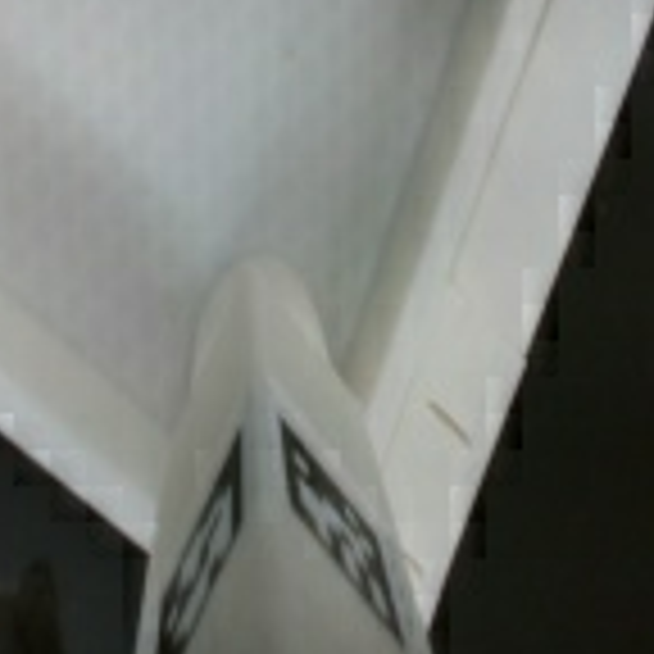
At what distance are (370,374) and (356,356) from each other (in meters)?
0.013

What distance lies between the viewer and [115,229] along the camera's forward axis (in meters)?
0.171

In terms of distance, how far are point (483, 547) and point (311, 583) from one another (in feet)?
0.398

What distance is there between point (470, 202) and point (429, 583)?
5.0 cm

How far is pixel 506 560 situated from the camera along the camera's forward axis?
200mm

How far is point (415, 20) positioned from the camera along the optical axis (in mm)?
173

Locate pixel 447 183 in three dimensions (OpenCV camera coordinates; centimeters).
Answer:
(2.6, -1.7, 15.4)

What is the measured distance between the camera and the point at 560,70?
15.4 cm

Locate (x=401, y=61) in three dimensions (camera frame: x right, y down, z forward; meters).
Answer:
(0.018, -0.037, 0.174)

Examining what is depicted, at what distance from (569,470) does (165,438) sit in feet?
0.354

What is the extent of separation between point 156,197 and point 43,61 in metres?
0.031

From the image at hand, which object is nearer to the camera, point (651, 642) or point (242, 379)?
point (242, 379)

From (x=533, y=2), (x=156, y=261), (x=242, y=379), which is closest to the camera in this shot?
(x=242, y=379)

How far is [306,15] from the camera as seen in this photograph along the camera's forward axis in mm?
169

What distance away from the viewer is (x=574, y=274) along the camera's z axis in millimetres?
189

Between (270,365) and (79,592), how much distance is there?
0.290 ft

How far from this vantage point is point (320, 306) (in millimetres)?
181

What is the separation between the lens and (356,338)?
179mm

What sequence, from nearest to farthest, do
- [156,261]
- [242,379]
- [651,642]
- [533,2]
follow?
1. [242,379]
2. [533,2]
3. [156,261]
4. [651,642]

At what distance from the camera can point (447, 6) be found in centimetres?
17.3

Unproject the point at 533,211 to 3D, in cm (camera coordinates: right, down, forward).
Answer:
(4.5, -1.4, 15.7)

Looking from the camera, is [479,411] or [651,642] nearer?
[479,411]

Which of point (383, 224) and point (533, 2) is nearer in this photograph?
point (533, 2)
